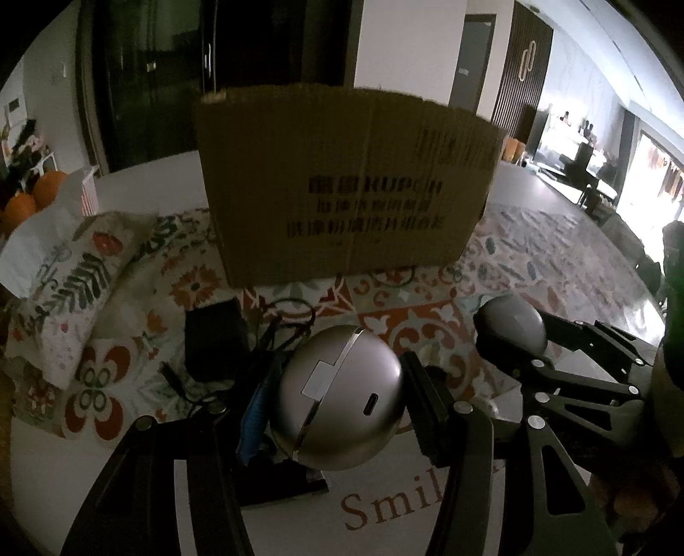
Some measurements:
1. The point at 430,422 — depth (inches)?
About 2.8 inches.
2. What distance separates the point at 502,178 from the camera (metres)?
About 0.514 metres.
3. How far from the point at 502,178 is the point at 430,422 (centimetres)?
About 66.0 centimetres.
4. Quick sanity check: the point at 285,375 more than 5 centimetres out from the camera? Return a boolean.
True
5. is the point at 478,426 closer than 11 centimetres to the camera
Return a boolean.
True
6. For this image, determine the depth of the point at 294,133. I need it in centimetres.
About 12.8 centimetres.
